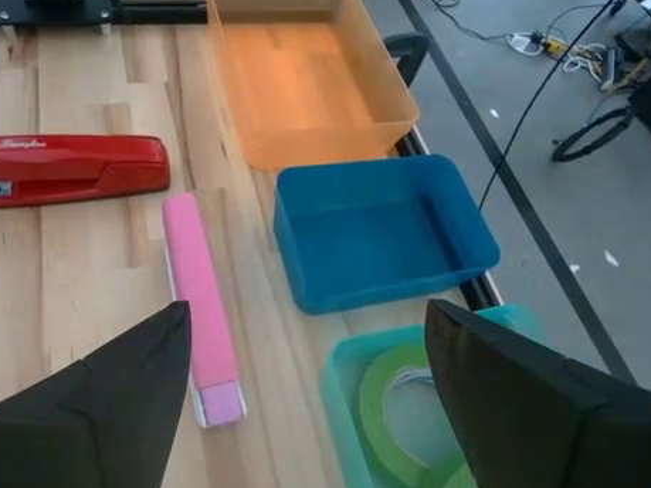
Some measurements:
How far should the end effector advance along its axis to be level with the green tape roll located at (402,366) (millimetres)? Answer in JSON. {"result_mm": 228}
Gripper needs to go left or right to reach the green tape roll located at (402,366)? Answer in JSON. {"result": "right"}
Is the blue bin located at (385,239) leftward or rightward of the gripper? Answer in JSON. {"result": "right"}
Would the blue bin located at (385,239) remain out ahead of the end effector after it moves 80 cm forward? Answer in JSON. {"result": false}
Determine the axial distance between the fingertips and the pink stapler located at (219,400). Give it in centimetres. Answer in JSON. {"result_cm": 17}
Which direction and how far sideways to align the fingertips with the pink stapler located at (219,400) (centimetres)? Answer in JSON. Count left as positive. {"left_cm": 5}
